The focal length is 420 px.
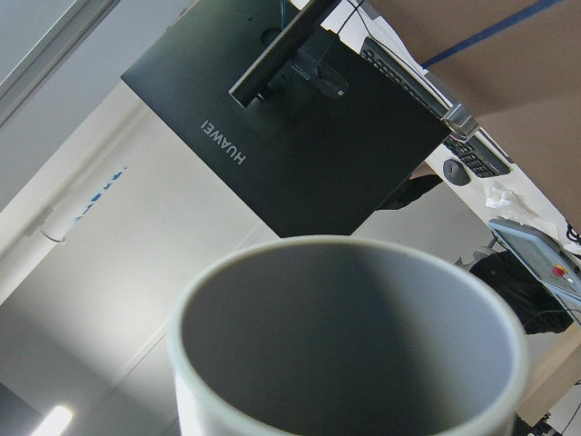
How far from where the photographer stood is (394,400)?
151 millimetres

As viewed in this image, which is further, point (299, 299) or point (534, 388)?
point (534, 388)

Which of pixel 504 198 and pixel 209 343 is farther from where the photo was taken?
pixel 504 198

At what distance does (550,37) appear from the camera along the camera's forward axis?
40.4cm

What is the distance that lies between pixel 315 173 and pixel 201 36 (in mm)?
353

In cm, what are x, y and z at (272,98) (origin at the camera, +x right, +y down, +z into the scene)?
(-3.2, -20.3, 72.2)

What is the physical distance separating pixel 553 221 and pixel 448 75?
1.924 ft

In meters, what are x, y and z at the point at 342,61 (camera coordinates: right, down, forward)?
(0.087, -0.264, 0.714)

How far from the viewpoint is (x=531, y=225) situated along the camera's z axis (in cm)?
109.8

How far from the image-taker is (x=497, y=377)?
4.33 inches

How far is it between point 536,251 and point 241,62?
3.057 ft

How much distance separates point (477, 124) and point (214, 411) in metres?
0.701

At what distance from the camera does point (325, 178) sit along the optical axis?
0.681 meters

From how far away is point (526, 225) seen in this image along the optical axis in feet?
3.683

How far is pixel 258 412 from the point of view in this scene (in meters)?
0.151

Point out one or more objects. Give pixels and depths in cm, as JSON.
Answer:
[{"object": "black monitor", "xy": [300, 127], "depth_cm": 70.3}]

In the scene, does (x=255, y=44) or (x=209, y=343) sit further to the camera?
(x=255, y=44)

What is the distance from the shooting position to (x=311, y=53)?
0.727 m
